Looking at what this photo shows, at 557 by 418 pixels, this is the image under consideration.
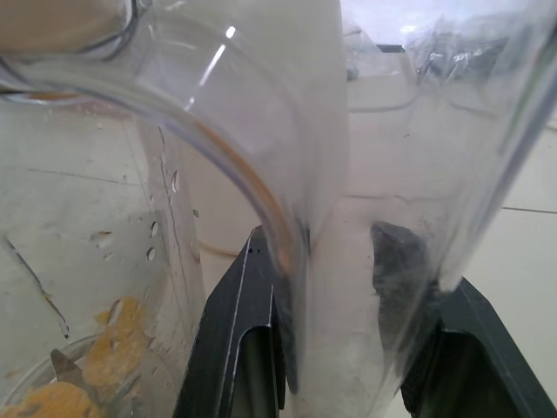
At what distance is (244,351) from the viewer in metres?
0.058

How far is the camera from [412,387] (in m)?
0.070

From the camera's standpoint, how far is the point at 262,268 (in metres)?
0.072

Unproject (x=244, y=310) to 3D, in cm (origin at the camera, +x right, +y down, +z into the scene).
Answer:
(-0.6, 1.9, 6.3)

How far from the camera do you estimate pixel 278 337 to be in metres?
0.065

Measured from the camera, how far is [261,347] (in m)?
0.061

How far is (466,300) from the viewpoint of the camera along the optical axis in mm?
68

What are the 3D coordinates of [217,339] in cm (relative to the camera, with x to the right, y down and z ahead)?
(-1.0, 2.2, 5.8)

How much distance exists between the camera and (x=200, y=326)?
0.061 m

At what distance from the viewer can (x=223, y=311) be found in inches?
2.46

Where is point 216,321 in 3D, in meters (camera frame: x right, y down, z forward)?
(-0.010, 0.020, 0.061)

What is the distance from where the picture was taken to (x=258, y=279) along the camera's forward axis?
7.0 cm
